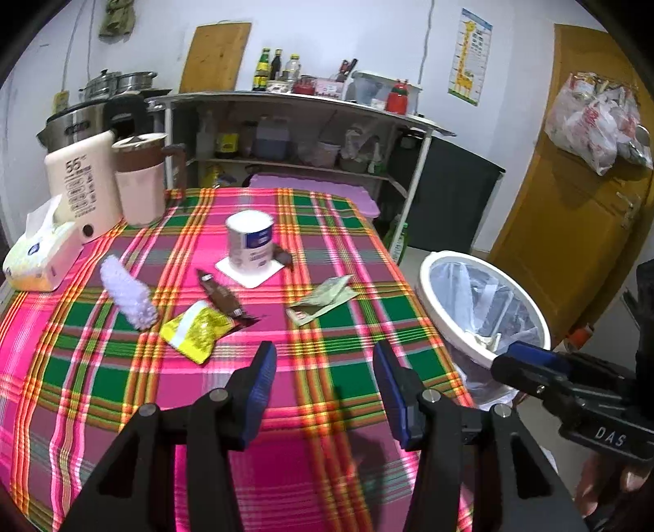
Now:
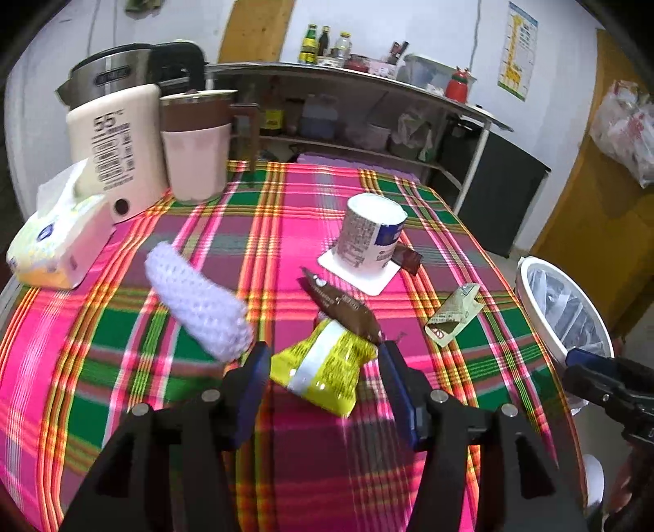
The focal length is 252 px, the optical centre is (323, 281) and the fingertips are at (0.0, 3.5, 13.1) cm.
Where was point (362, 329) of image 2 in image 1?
[227, 309]
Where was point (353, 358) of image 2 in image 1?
[207, 323]
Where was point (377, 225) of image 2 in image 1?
[242, 233]
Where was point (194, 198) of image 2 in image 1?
[140, 222]
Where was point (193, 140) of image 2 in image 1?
[136, 178]
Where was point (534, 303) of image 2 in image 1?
[429, 292]
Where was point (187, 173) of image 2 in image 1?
[133, 203]
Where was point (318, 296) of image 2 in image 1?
[205, 288]
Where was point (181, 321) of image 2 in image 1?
[120, 307]
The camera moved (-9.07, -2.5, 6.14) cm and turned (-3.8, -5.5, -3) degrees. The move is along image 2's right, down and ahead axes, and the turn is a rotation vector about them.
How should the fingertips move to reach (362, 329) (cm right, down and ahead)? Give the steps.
In image 1: (227, 309)
Lens distortion: too large to triangulate
Depth ~ 15.5 cm
Right of the camera = (x - centre x) * depth / focal length = (362 - 323) * 15.5 / 252 = 2.4 cm
Down from the camera = (y - centre y) * depth / focal length = (329 - 281) * 15.5 / 252 = 3.0 cm
Offset = (right, down, depth) - fingertips = (2.4, 3.0, 15.5) - (0.0, 3.5, 13.1) = (2.4, -0.5, 2.4) cm
If I closed now, would that point be between the fingertips? no
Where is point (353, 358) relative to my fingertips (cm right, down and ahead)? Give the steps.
In image 1: (207, 323)
Lens distortion: too large to triangulate
Depth ~ 13.3 cm
Right of the camera = (x - centre x) * depth / focal length = (353 - 323) * 13.3 / 252 = 1.6 cm
Down from the camera = (y - centre y) * depth / focal length = (358 - 281) * 13.3 / 252 = 4.1 cm
Offset = (right, down, depth) - fingertips = (1.6, 4.1, 13.3) - (0.0, 3.5, 13.1) = (1.6, 0.6, 0.2) cm
If I closed now, would that point be between the fingertips? yes
